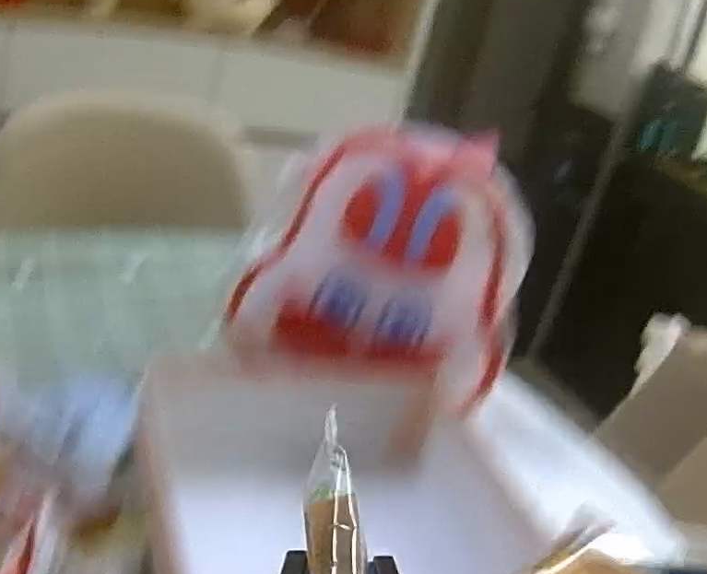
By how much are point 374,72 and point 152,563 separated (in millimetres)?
1295

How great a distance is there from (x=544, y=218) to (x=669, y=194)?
465 mm

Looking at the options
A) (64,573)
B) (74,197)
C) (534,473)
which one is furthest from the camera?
(74,197)

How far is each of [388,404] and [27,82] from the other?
1024 mm

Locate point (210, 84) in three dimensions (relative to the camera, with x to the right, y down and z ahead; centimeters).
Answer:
(-27.4, -40.5, 130.1)

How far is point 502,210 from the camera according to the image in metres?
0.475

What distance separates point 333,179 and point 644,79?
2.049 metres

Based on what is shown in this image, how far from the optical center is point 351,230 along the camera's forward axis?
1.530ft

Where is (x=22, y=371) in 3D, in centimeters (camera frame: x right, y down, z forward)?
(-23.4, 5.4, 44.8)

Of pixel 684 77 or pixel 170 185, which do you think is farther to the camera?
pixel 684 77

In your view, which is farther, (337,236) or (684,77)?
(684,77)

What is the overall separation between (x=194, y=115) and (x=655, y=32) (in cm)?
188.4

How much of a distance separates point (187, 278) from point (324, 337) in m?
0.190

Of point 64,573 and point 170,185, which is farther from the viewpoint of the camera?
point 170,185

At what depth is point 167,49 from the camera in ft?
4.036

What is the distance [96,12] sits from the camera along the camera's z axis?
1310mm

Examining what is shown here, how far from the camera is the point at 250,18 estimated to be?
1.366m

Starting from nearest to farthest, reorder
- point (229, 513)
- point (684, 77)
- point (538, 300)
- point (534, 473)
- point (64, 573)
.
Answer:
1. point (64, 573)
2. point (229, 513)
3. point (534, 473)
4. point (684, 77)
5. point (538, 300)

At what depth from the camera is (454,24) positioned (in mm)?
2935

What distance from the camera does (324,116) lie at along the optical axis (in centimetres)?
144.1

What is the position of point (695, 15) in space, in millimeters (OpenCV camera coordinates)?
(1222, -1033, 2155)

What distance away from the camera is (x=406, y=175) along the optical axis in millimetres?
461

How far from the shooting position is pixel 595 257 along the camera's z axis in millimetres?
2311
